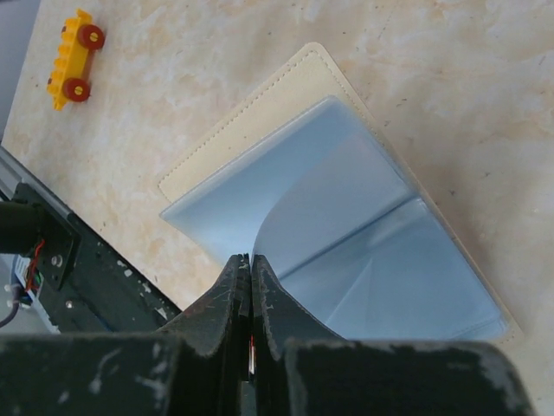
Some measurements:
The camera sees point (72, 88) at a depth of seventeen inches.
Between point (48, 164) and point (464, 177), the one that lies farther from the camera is point (48, 164).
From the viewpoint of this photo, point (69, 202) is seventeen inches away.
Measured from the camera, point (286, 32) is eleven inches away.
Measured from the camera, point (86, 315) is fourteen inches away.
